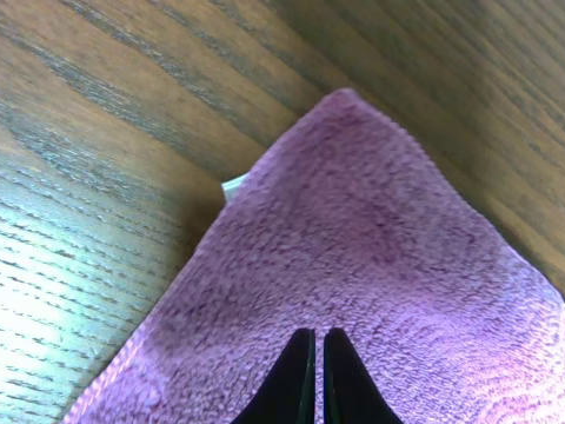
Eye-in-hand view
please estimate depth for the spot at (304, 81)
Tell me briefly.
115 millimetres.

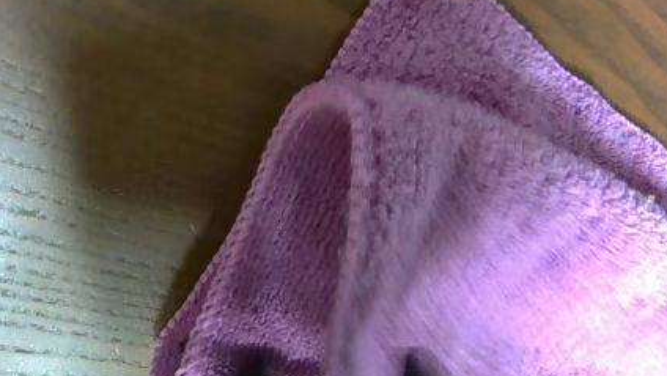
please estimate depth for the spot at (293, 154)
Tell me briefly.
113 millimetres.

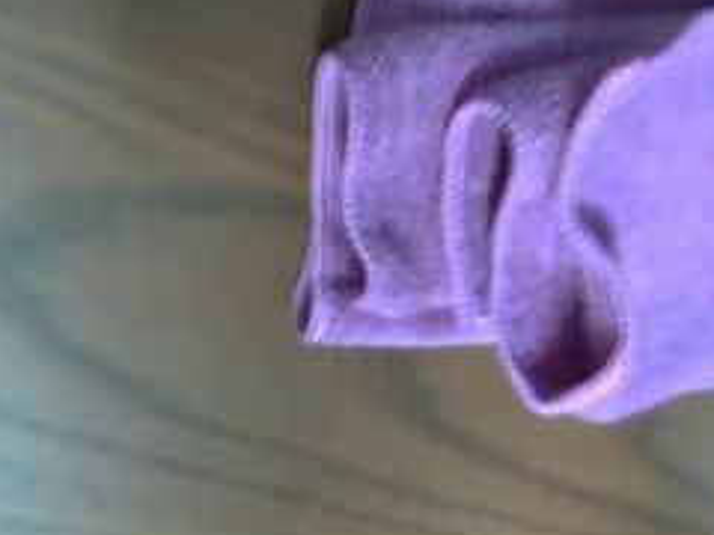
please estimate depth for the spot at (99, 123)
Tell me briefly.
229 millimetres.

